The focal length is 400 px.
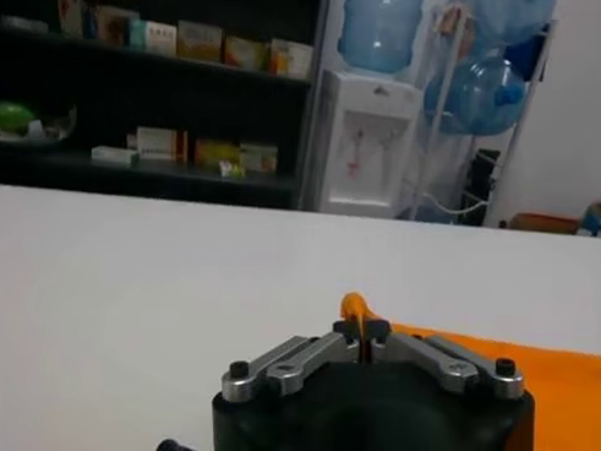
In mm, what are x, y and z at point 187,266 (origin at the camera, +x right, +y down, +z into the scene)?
(-85, 31, 316)

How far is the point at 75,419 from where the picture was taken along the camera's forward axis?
19.2cm

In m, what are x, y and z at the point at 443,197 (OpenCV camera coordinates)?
(0.705, -0.135, 1.915)

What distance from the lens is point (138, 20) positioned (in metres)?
1.446

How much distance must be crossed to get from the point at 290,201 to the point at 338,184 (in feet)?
0.887

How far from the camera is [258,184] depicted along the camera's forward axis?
1484 millimetres

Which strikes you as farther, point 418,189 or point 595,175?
point 595,175

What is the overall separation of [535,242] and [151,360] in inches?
17.25

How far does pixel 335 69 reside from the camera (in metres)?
1.445

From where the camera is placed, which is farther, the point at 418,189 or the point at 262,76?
the point at 418,189

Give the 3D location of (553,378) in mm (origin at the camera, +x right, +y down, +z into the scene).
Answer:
(165, 99, 244)

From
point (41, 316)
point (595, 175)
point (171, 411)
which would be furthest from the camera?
point (595, 175)

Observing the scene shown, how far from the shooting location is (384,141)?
1.399m

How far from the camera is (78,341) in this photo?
235 millimetres

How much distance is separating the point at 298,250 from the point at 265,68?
4.199 ft

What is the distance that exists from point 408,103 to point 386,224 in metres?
1.015

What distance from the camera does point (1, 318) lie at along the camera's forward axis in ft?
0.804

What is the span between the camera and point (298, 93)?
1607 mm

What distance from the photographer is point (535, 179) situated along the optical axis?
6.318 feet

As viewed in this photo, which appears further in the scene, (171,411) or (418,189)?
(418,189)

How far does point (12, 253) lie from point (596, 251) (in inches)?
23.32

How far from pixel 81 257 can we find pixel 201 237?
91 millimetres

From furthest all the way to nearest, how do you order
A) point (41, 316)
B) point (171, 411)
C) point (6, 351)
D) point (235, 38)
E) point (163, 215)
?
point (235, 38), point (163, 215), point (41, 316), point (6, 351), point (171, 411)
